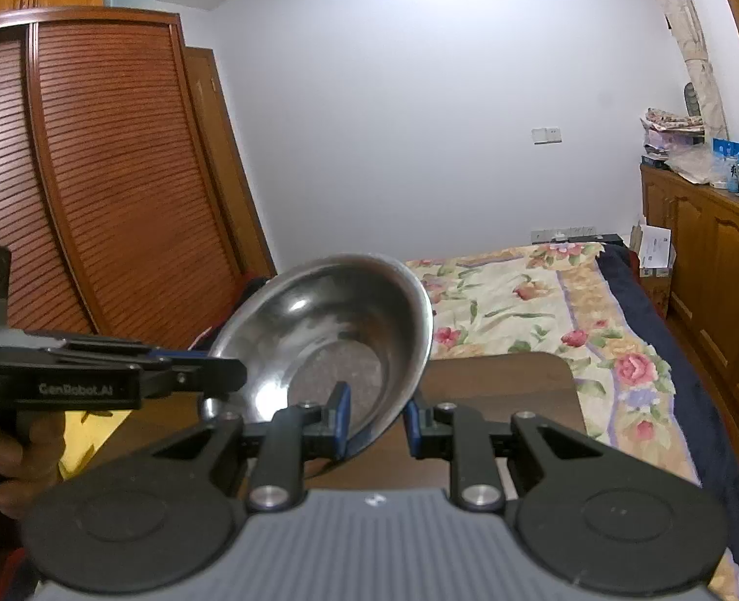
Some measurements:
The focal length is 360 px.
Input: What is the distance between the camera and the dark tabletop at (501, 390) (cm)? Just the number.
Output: 36.4
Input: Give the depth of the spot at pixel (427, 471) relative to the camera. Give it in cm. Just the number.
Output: 29.8
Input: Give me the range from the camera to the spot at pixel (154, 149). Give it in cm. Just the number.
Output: 105.7
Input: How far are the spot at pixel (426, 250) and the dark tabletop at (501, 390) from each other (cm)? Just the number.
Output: 190.9
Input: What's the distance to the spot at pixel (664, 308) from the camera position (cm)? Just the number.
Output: 141.1
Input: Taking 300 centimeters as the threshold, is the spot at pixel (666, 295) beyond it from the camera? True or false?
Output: false
